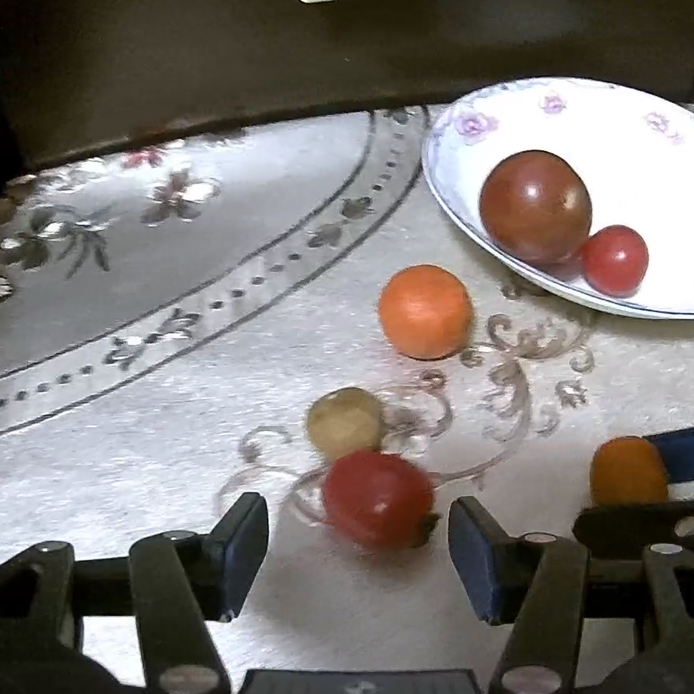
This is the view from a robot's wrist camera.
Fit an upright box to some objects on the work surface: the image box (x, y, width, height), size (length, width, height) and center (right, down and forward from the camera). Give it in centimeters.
orange fruit: [378, 264, 95, 96]; [3.2, 2.6, 2.6]; [2.8, -0.9, 21.2] cm

